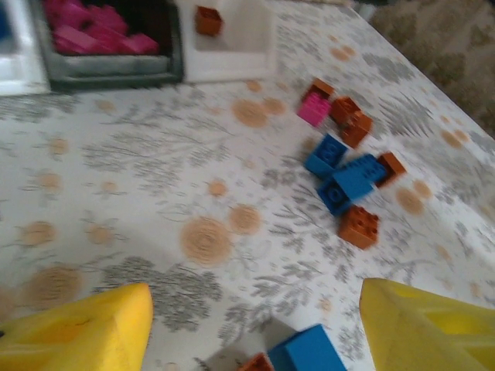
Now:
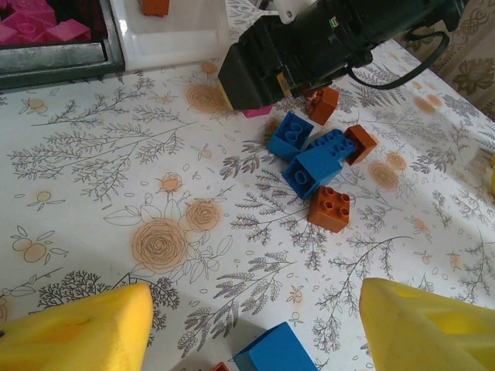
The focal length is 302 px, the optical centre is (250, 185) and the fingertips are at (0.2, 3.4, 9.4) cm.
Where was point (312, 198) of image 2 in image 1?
[343, 215]
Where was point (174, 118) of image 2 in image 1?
[222, 129]
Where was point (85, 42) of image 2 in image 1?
[153, 54]
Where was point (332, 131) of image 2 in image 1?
[365, 155]
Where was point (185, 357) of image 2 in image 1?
[224, 346]
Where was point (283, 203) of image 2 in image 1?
[316, 217]
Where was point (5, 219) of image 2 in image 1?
[76, 204]
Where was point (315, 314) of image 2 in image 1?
[342, 323]
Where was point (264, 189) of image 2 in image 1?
[300, 202]
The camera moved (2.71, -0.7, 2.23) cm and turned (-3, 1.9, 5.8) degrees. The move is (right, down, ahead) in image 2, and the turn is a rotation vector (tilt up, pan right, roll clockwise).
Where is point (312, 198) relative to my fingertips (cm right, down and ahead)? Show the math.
Same point in image 1: (343, 215)
Lens distortion: small
Corrected for the turn = (343, 215) rotated by (3, -1.9, -5.8) degrees = (334, 190)
Disparity in x = 334 - 312 = 22 px
Pixels from centre = 334 - 250 = 84 px
Depth = (focal length · move right - pixels from centre · move ahead) / disparity = (302 · 2.71 - 84 · 2.23) / 22 = (818.42 - 187.32) / 22 = 631.1 / 22 = 28.7 cm
Right of the camera = (x - centre x) · depth / focal length = (312 - 250) · 28.7 / 302 = 5.9 cm
Down from the camera = (y - centre y) · depth / focal length = (198 - 185) · 28.7 / 302 = 1.2 cm
From the fingertips = (right, down, depth) - fingertips = (5.9, 1.2, 28.7) - (0.2, 3.4, 9.4) = (5.7, -2.2, 19.3) cm
If I closed now, would that point be between the fingertips? no
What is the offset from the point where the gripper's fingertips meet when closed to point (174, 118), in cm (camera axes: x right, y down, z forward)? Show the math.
Same point in image 1: (222, 129)
Lens distortion: small
Corrected for the turn = (222, 129) rotated by (3, -1.9, -5.8) degrees = (205, 116)
Disparity in x = 205 - 174 = 31 px
Pixels from centre = 205 - 250 = -45 px
Depth = (focal length · move right - pixels from centre · move ahead) / disparity = (302 · 2.71 - (-45) · 2.23) / 31 = (818.42 - (-100.35)) / 31 = 918.77 / 31 = 29.6 cm
Right of the camera = (x - centre x) · depth / focal length = (174 - 250) · 29.6 / 302 = -7.4 cm
Down from the camera = (y - centre y) · depth / focal length = (118 - 185) · 29.6 / 302 = -6.6 cm
From the fingertips = (right, down, depth) - fingertips = (-7.4, -6.6, 29.6) - (0.2, 3.4, 9.4) = (-7.6, -10.0, 20.2) cm
If I closed now, would that point be between the fingertips? no
